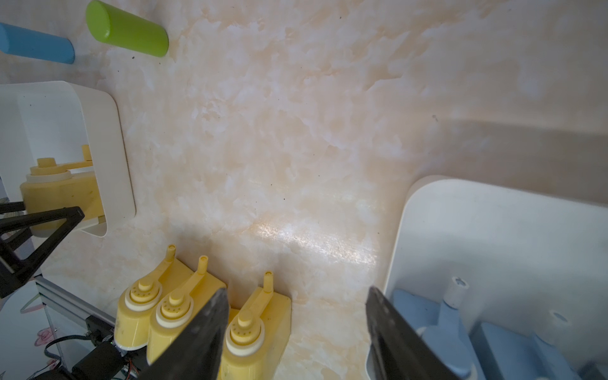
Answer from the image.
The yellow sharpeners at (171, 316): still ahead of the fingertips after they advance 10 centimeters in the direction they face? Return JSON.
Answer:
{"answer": false}
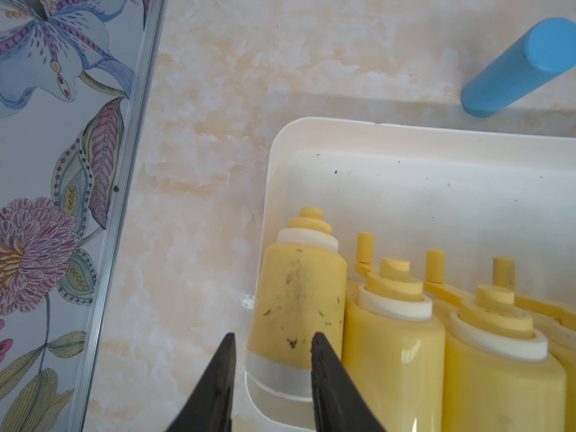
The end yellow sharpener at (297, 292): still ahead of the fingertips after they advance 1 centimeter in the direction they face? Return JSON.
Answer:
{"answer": true}
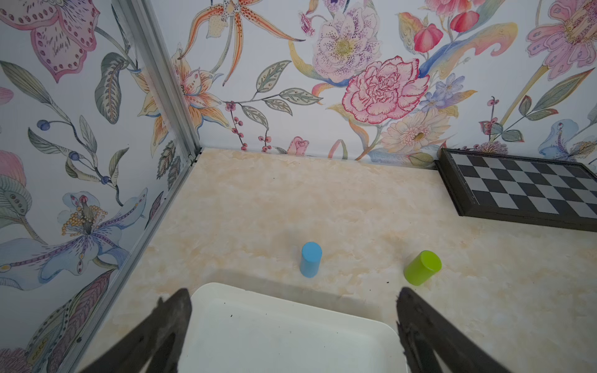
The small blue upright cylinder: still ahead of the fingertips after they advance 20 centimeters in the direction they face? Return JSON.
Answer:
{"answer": false}
